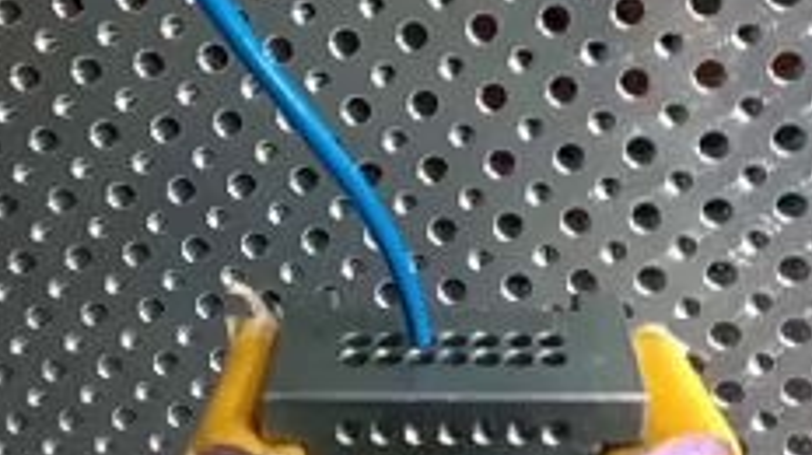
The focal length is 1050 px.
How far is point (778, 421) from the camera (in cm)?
32.6
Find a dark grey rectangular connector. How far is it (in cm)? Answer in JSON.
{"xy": [523, 393], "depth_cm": 11.4}
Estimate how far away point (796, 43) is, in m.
0.28
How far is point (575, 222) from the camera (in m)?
0.32
